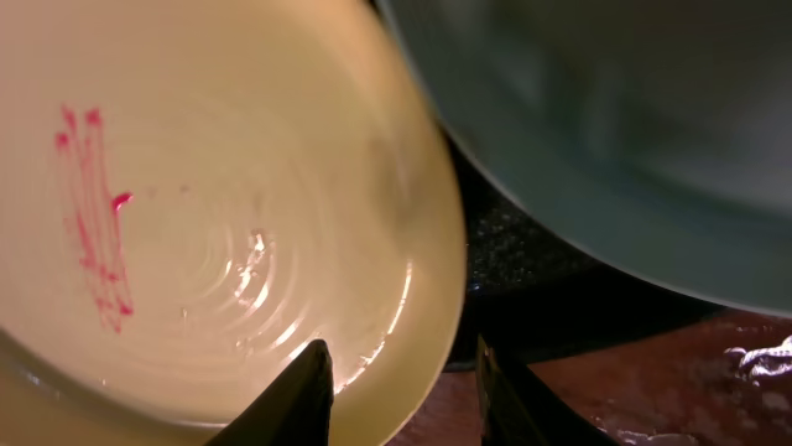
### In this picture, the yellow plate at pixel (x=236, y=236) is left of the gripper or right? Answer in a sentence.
I'd say left.

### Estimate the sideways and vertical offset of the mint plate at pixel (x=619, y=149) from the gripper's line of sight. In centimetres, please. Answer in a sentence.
Correction is 5.8 cm to the right and 4.5 cm up.

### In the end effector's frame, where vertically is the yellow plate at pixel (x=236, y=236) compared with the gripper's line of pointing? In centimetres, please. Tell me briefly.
1.4 cm up relative to the gripper axis.

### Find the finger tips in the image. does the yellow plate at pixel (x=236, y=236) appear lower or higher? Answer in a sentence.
In the image, the yellow plate at pixel (x=236, y=236) appears higher than the finger tips.

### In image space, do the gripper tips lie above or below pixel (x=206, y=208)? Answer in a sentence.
The gripper tips appear below pixel (x=206, y=208) in the picture.

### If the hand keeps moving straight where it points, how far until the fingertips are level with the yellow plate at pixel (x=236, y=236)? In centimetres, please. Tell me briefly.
Approx. 4.2 cm.

